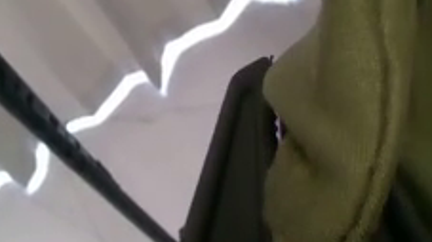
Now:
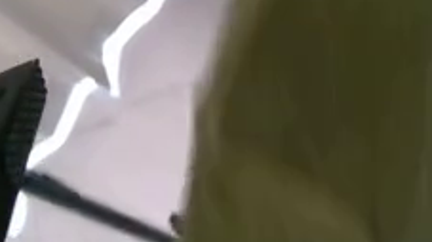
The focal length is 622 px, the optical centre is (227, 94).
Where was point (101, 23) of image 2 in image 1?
[169, 26]
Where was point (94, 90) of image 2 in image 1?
[142, 84]
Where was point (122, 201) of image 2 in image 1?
[139, 197]
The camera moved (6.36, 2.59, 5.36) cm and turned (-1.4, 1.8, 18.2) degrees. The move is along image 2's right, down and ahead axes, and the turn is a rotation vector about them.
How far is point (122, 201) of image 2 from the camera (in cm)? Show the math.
In image 1: (139, 197)
Lens distortion: small
With the camera's turn undone = (139, 197) rotated by (1.4, -1.8, -18.2) degrees = (154, 207)
Disparity in x = 154 - 122 = 32 px
Pixels from centre = 154 - 227 = -73 px
Depth = (focal length * move right - pixels from centre * move ahead) / disparity = (622 * 6.36 - (-73) * 5.36) / 32 = (3955.92 - (-391.28)) / 32 = 4347.2 / 32 = 135.8 cm
